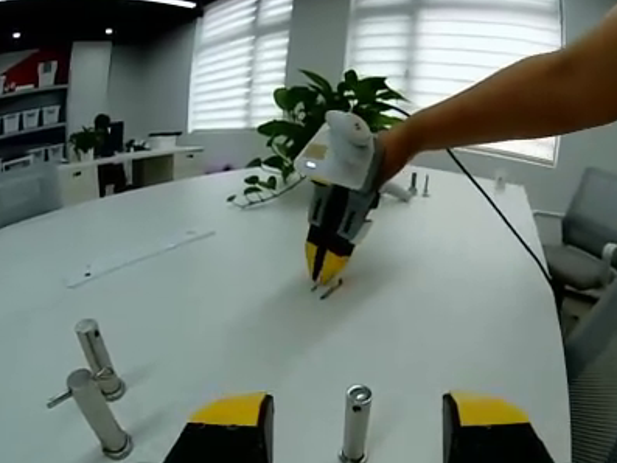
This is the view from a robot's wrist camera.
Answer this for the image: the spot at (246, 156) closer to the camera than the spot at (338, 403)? No.
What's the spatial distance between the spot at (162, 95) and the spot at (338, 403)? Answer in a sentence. The 3D distance between the spot at (162, 95) and the spot at (338, 403) comes to 516 cm.
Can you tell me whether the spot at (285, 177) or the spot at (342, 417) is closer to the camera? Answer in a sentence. In the comparison between the spot at (285, 177) and the spot at (342, 417), the closer to the camera is the spot at (342, 417).
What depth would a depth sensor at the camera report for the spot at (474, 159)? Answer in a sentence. The camera sees the spot at (474, 159) at a depth of 208 cm.
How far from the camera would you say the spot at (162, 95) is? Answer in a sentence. The spot at (162, 95) has a depth from the camera of 431 cm.
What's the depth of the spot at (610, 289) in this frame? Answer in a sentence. The spot at (610, 289) appears at a camera distance of 23 cm.
